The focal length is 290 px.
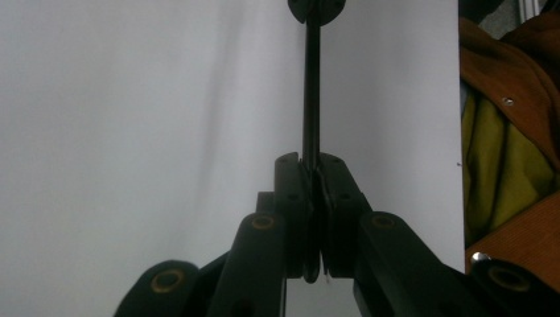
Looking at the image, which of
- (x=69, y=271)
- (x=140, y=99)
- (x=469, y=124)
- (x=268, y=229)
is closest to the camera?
(x=268, y=229)

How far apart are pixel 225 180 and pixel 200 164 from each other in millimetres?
16

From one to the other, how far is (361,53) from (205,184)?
12.9 centimetres

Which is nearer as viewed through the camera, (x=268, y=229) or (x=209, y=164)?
(x=268, y=229)

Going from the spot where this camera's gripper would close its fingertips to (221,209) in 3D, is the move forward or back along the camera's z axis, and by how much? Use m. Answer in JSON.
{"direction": "forward", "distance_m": 0.040}

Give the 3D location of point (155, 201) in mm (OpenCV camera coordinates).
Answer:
(-66, 22, 150)

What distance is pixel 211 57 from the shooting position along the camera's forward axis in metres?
0.17

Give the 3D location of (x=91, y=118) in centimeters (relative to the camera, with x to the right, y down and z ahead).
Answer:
(-10.2, -2.2, 15.4)

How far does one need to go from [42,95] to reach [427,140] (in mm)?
223

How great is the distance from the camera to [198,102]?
16.5 cm

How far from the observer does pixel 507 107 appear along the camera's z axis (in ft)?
0.81

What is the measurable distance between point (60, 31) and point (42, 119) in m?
0.05

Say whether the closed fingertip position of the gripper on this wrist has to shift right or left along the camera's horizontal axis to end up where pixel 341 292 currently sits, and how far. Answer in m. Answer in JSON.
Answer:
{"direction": "right", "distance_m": 0.023}

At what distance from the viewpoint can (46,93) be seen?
6.03 inches

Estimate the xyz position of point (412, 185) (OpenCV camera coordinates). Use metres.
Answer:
(0.080, 0.016, 0.173)

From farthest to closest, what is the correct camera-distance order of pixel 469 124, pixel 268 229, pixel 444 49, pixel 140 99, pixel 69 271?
pixel 469 124
pixel 444 49
pixel 140 99
pixel 69 271
pixel 268 229

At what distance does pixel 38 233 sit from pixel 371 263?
0.16 m

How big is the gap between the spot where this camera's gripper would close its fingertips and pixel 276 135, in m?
0.06

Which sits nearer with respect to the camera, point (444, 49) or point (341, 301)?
point (341, 301)

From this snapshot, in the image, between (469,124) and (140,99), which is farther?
(469,124)

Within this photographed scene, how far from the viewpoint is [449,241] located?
16.9 cm

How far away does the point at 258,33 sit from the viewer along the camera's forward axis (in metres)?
0.18

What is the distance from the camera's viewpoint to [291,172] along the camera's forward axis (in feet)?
0.31

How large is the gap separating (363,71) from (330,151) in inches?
2.30

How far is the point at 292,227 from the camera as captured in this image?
0.08 m

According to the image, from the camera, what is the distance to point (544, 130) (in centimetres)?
23.8

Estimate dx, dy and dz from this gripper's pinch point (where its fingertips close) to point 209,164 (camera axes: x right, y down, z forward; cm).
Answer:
(-4.9, -0.4, 4.5)
